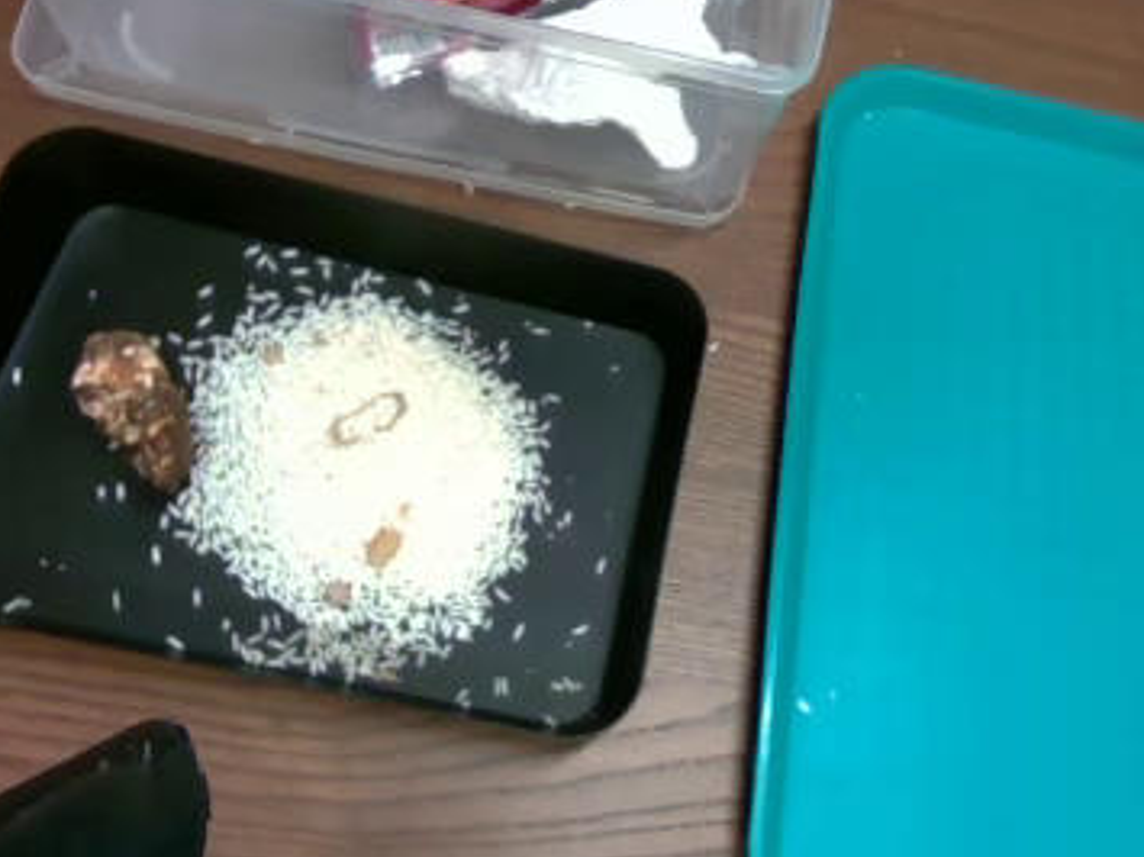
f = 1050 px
- Check whether the width of the brown food scrap located at [130, 401] is under 5 cm.
- Yes
- From end to end, how long is the brown food scrap located at [130, 401]? Tell me briefly.
- Approximately 6.0 cm.
- Tell me the distance from the viewpoint to the brown food scrap located at [130, 401]. Tell me briefly.
- Roughly 37.4 cm from the viewpoint.
